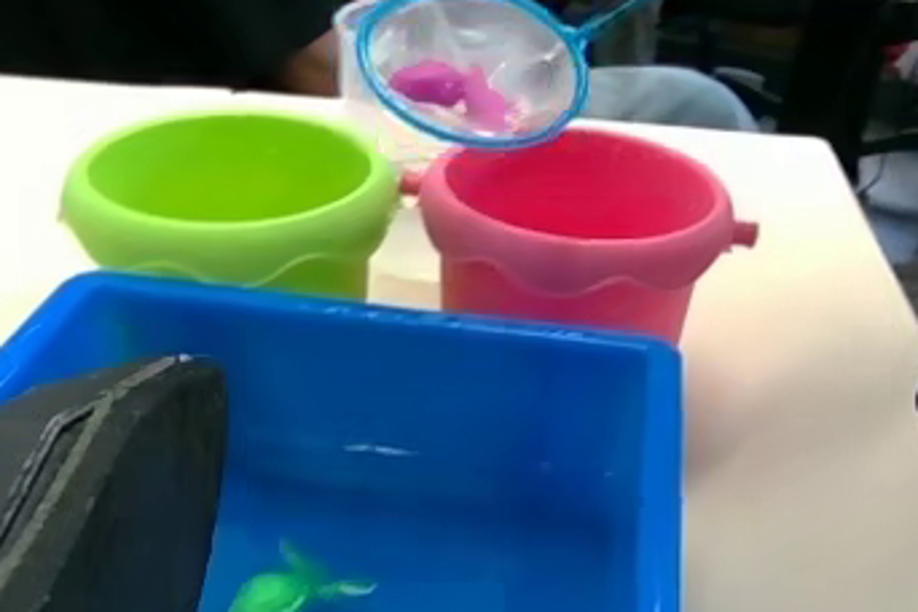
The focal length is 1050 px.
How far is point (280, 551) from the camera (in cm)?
32.4
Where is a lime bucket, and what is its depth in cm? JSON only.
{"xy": [256, 199], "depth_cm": 43.9}
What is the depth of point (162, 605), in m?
0.079
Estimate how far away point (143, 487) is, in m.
0.075
